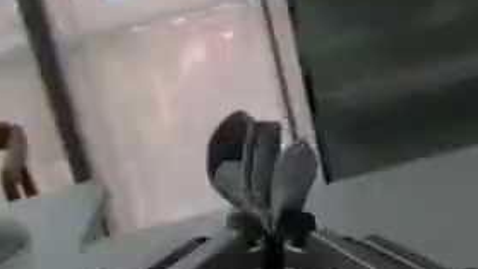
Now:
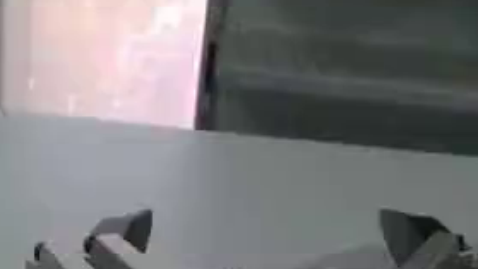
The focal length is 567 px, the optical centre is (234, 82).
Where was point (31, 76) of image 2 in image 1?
[127, 166]
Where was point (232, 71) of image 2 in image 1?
[329, 99]
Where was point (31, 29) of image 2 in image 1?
[113, 124]
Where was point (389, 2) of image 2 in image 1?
out of view
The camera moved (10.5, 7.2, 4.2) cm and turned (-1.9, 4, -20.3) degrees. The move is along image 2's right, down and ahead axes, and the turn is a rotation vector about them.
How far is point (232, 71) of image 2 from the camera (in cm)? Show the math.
In image 1: (329, 99)
Lens distortion: small
Without the rotation = (329, 99) rotated by (1.9, -4, 20.3) degrees = (281, 105)
Shift in x = 281 − 232 = 49 px
Pixels from centre = 281 − 234 = 47 px
Depth = (focal length × move right − pixels from centre × move ahead) / shift = (567 × 10.5 − 47 × 4.2) / 49 = (5953.5 − 197.4) / 49 = 5756.1 / 49 = 117.5 cm
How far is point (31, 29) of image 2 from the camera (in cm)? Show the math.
In image 1: (113, 124)
Lens distortion: small
Without the rotation = (113, 124) rotated by (1.9, -4, 20.3) degrees = (68, 54)
Shift in x = 68 − 31 = 37 px
Pixels from centre = 68 − 234 = -166 px
Depth = (focal length × move right − pixels from centre × move ahead) / shift = (567 × 10.5 − (-166) × 4.2) / 37 = (5953.5 − (-697.2)) / 37 = 6650.7 / 37 = 179.7 cm
